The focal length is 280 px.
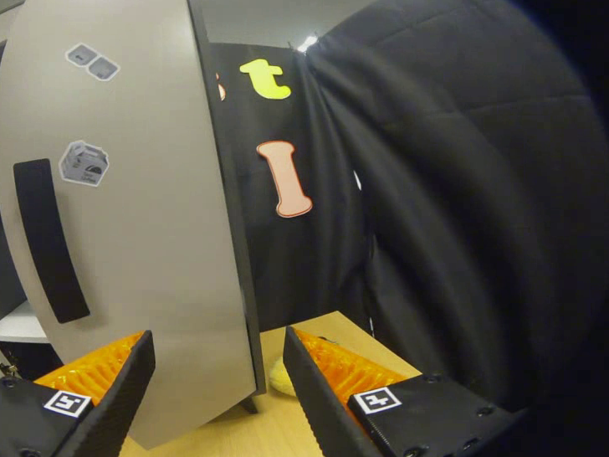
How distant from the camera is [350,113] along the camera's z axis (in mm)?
1009

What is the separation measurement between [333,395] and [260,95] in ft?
3.659

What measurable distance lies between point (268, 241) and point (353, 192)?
43.7 cm

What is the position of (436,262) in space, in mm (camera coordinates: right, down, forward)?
(448, 123, 799)

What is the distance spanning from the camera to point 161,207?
0.234 metres

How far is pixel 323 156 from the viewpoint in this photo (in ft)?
3.504

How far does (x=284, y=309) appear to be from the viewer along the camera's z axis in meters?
0.920

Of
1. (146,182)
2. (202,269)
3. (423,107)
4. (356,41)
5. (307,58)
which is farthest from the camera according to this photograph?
(307,58)

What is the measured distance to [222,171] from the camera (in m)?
0.300

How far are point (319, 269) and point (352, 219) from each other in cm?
25.9

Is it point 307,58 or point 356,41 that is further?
point 307,58

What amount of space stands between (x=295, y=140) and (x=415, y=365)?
1.083m

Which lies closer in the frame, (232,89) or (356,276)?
(232,89)

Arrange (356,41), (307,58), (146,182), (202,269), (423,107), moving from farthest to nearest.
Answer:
(307,58), (356,41), (423,107), (202,269), (146,182)

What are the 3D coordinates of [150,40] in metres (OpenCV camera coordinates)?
(-0.150, -0.250, 0.193)

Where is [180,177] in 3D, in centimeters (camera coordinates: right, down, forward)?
(-12.8, -6.1, 25.1)

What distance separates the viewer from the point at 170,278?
0.813 feet

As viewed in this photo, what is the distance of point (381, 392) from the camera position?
0.079 metres

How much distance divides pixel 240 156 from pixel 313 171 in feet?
1.018

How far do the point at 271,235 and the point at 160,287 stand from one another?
65.4 centimetres

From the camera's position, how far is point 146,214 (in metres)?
0.221

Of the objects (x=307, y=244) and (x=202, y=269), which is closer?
(x=202, y=269)

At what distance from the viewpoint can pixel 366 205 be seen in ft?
3.522
